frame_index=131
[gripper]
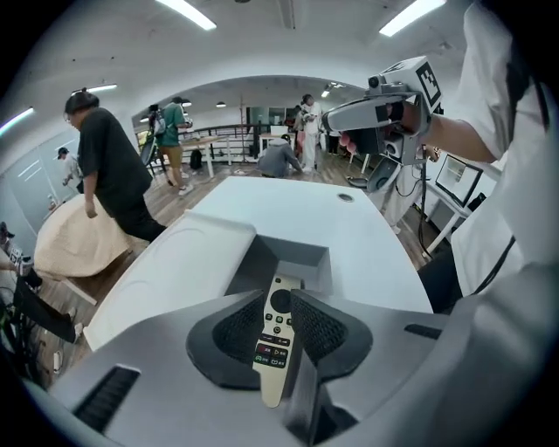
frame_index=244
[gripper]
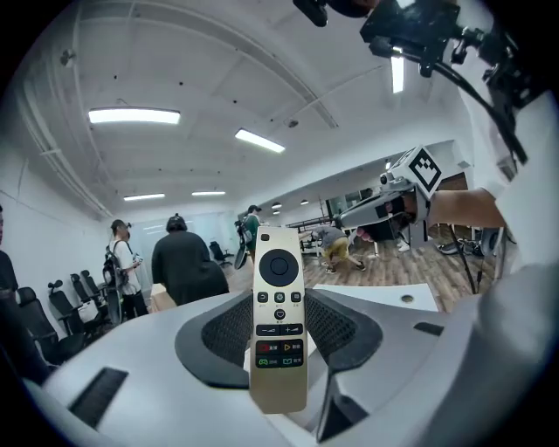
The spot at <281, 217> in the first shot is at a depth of 0.360 m.
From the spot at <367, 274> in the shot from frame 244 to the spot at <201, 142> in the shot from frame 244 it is 4.678 m.
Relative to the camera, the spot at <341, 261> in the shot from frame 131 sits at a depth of 0.248 m.
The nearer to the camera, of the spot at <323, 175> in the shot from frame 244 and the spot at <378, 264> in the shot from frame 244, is the spot at <378, 264> in the shot from frame 244.
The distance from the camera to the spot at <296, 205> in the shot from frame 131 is 0.409 m.
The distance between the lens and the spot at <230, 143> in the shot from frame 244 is 3.193 m.
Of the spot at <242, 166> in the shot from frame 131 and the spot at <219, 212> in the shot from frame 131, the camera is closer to the spot at <219, 212> in the shot from frame 131.
